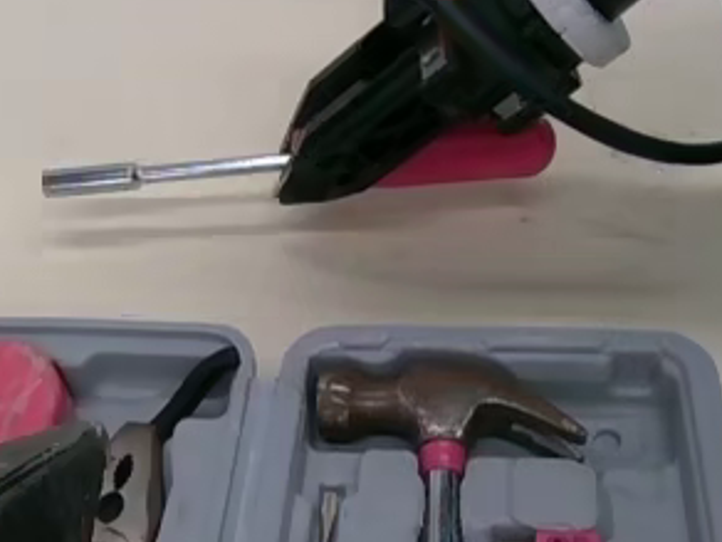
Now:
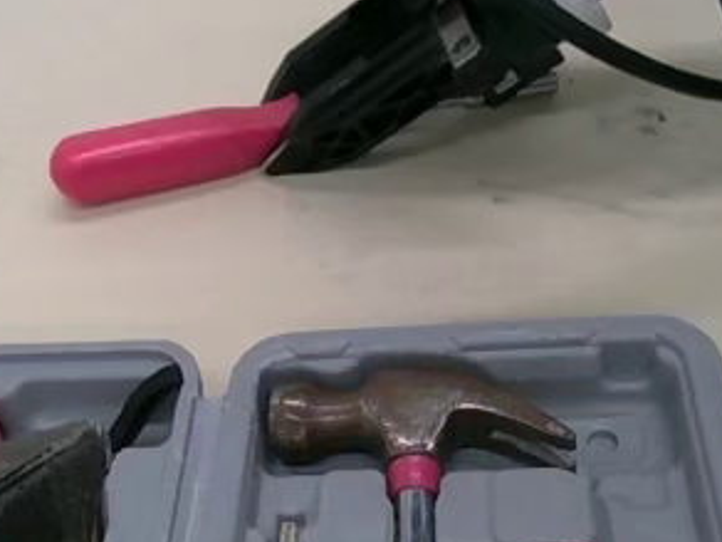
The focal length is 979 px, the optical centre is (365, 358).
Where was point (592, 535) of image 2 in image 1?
[596, 519]
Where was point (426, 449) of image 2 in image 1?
[455, 436]
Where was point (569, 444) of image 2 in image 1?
[580, 439]
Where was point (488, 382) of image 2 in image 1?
[511, 381]
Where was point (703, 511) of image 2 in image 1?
[693, 504]
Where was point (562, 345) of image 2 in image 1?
[578, 352]
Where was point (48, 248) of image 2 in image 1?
[110, 232]
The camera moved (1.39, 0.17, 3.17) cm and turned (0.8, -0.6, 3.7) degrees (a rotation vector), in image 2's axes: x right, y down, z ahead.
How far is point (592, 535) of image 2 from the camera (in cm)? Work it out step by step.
Same point in image 1: (596, 519)
Lens distortion: small
Without the rotation = (596, 519) rotated by (-0.8, 0.6, -3.7) degrees = (618, 518)
Parallax in x = 618 - 592 = 26 px
Pixels from centre = 618 - 365 = 253 px
Depth = (focal length × move right - pixels from centre × move ahead) / parallax = (979 × 1.39 - 253 × 3.17) / 26 = (1360.81 - 802.01) / 26 = 558.8 / 26 = 21.5 cm
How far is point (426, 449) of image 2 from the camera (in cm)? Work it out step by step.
Same point in image 1: (455, 436)
Lens distortion: small
Without the rotation = (455, 436) rotated by (-0.8, 0.6, -3.7) degrees = (471, 444)
Parallax in x = 471 - 426 = 45 px
Pixels from centre = 471 - 365 = 106 px
Depth = (focal length × move right - pixels from centre × move ahead) / parallax = (979 × 1.39 - 106 × 3.17) / 45 = (1360.81 - 336.02) / 45 = 1024.79 / 45 = 22.8 cm
